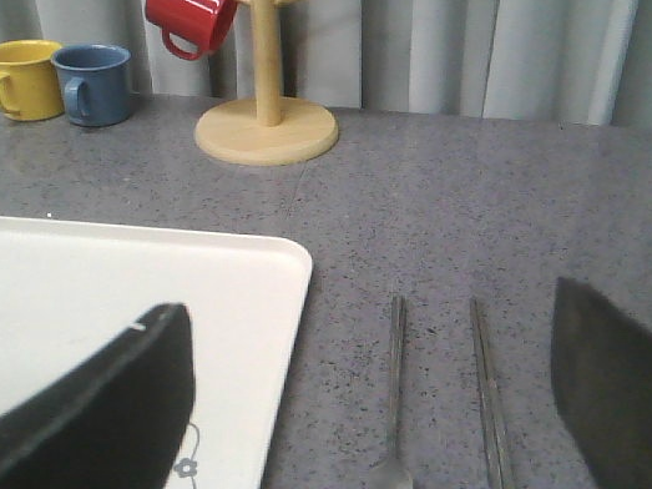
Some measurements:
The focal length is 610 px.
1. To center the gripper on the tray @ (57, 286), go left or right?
Left.
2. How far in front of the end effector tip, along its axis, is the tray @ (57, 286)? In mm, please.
About 276 millimetres.
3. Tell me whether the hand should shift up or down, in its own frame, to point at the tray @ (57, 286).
Down.
